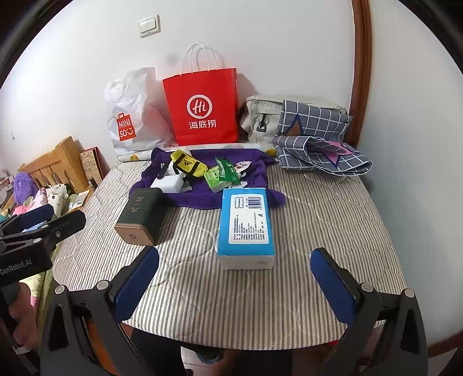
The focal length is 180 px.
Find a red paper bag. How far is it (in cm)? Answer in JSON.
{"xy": [201, 99], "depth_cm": 50.4}
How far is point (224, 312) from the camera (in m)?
0.248
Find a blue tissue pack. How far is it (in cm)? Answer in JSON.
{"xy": [245, 245], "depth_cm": 27.1}
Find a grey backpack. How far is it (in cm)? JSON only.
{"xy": [261, 111], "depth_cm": 53.3}
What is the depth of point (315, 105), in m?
0.485
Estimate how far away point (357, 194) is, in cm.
42.4
